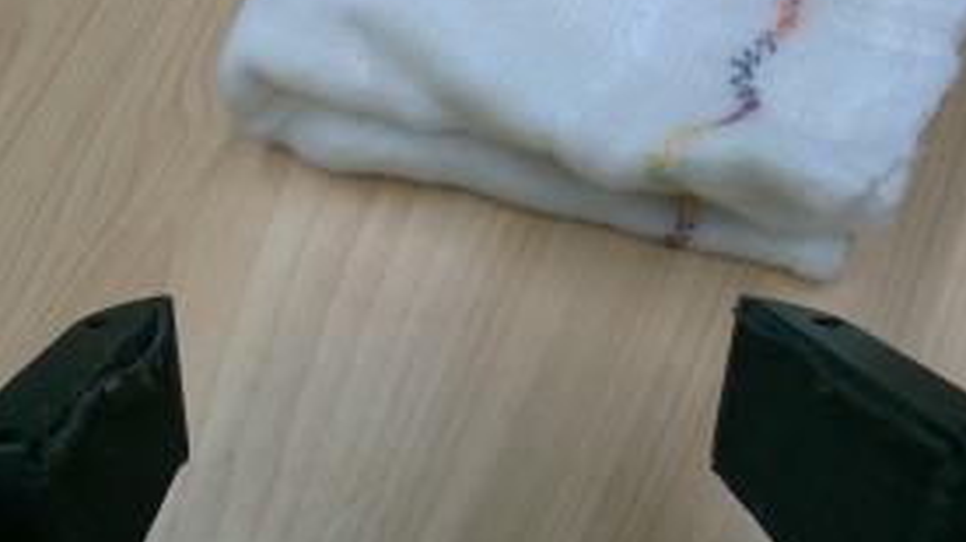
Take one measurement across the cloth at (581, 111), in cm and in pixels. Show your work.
Real size: about 13.4 cm
Endpoints: (232, 111), (932, 111)
Size in the image = 932 - 232 = 700 px
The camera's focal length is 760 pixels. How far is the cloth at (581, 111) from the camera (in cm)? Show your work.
Distance from the camera = focal length * real size / size in the image = 760 * 13.4 / 700 = 14.5 cm
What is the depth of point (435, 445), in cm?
14.8
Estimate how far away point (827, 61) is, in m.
0.13
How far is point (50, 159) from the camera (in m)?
0.20
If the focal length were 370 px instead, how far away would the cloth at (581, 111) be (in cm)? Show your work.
Distance from the camera = focal length * real size / size in the image = 370 * 13.4 / 700 = 7.1 cm
